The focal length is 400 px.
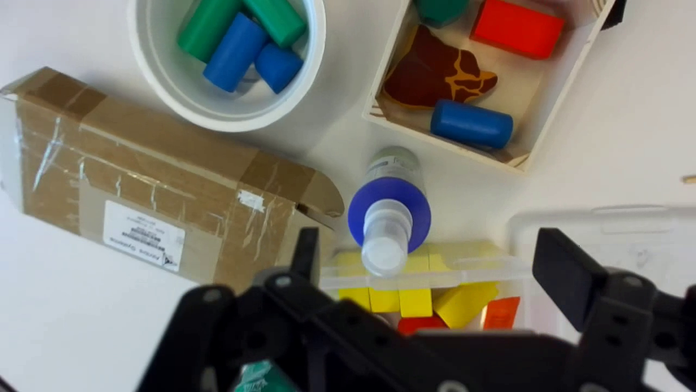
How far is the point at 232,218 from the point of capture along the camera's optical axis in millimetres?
339

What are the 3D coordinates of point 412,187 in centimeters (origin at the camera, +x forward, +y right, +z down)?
(26.0, 4.0, -0.6)

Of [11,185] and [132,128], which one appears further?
[11,185]

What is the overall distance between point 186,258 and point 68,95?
169mm

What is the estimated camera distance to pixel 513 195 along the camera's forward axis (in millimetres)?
370

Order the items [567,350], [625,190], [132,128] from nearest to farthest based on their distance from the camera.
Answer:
1. [567,350]
2. [132,128]
3. [625,190]

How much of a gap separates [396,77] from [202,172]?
182 millimetres

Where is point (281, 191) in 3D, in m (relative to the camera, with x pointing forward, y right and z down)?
(0.330, -0.058, -0.005)

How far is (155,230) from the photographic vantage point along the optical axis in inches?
14.04

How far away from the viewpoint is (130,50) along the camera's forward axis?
1.231 feet

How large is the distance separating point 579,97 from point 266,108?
0.264 m

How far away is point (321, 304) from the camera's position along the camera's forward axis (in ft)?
0.330

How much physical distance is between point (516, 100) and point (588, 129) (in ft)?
0.223

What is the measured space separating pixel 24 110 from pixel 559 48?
17.25 inches

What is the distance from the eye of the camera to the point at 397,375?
0.073 meters

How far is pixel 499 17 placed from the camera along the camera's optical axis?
0.301 metres

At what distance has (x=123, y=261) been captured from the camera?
440mm

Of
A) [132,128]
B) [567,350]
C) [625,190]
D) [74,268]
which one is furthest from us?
[74,268]

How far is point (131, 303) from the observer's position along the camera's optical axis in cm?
45.4

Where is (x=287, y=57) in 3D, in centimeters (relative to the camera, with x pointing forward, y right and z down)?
(33.3, -5.3, -11.6)

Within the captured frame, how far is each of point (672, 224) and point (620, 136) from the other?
0.310 ft

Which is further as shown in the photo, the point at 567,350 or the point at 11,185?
the point at 11,185

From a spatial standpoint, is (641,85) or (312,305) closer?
(312,305)
